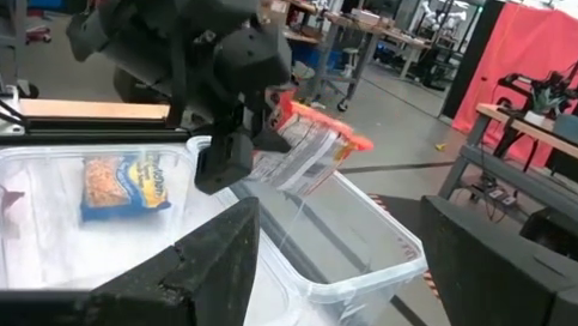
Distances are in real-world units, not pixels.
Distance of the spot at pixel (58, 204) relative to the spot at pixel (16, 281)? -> Somewhere around 13.0 cm.
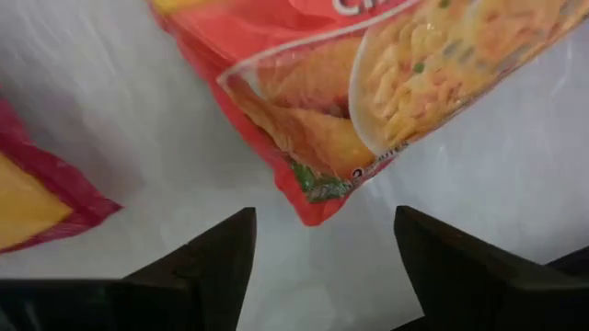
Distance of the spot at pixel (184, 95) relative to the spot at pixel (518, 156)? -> Somewhere around 15.0 cm.
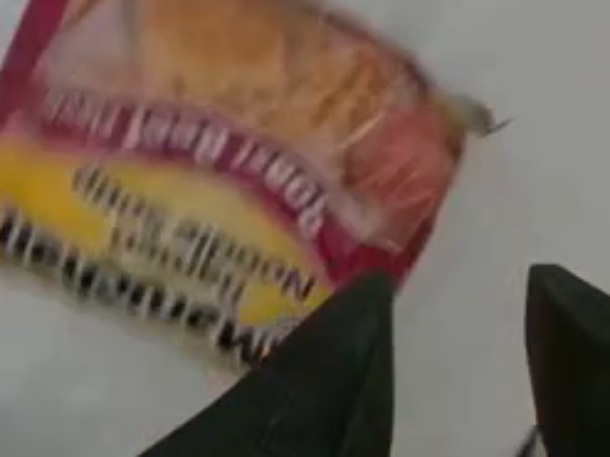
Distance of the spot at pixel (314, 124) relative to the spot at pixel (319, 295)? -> Somewhere around 4.8 cm.
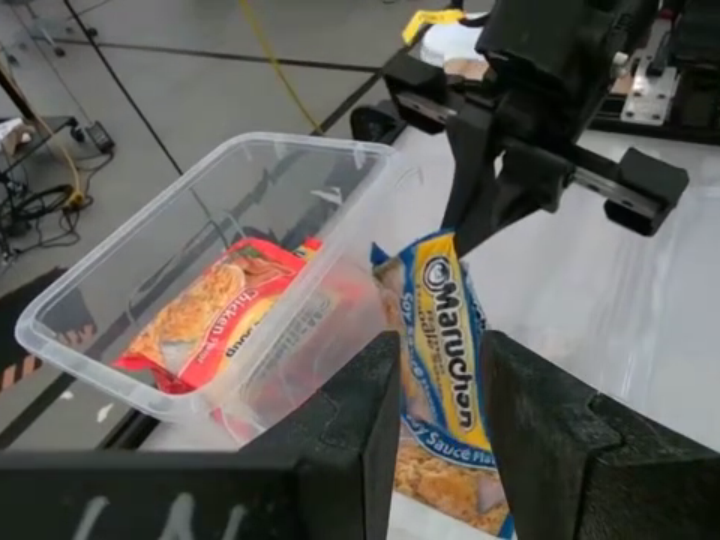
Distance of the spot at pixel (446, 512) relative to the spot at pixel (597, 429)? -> Somewhere around 28.6 cm.
